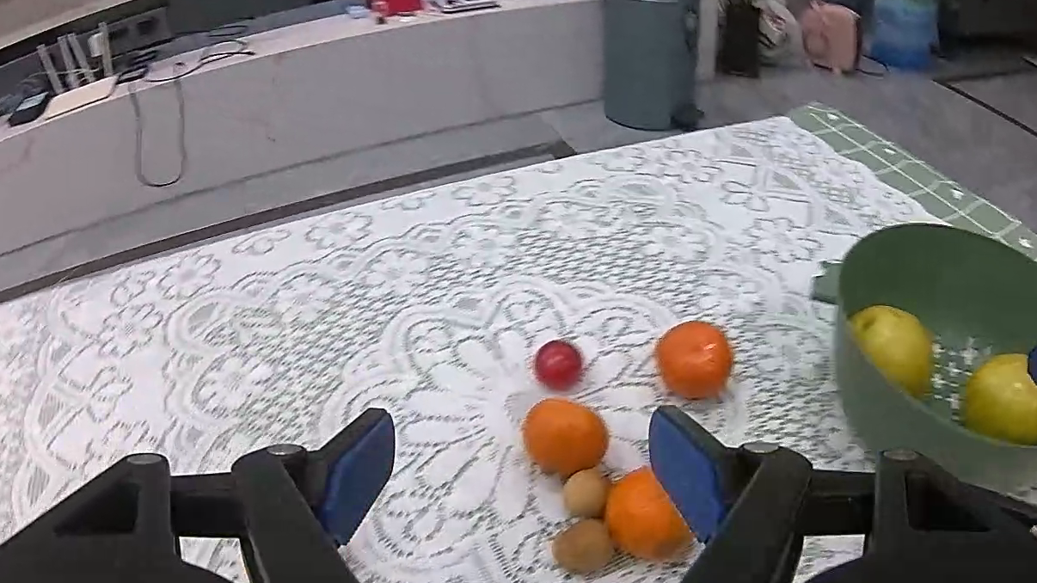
**Question:** What's the grasp width for the orange at x=562, y=436 in inches? Round it. Say it as you would aloud.
**Answer:** Two inches

**Question:** Which sits closer to the camera, the small red fruit or the orange at x=562, y=436, in this frame?
**Answer:** The orange

**Question:** What's the straight distance from the orange at x=562, y=436 over to the small red fruit at x=558, y=366 in inches? Round it. Say it as you would aloud.
**Answer:** Three inches

